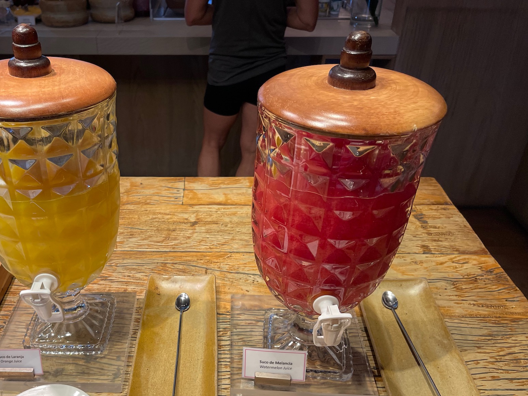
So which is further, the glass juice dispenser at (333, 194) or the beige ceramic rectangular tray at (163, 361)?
The beige ceramic rectangular tray
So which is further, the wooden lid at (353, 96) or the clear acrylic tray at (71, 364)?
The clear acrylic tray
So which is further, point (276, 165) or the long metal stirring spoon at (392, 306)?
The long metal stirring spoon at (392, 306)
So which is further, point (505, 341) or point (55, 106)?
Point (505, 341)
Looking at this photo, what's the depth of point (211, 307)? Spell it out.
One hundred three centimetres
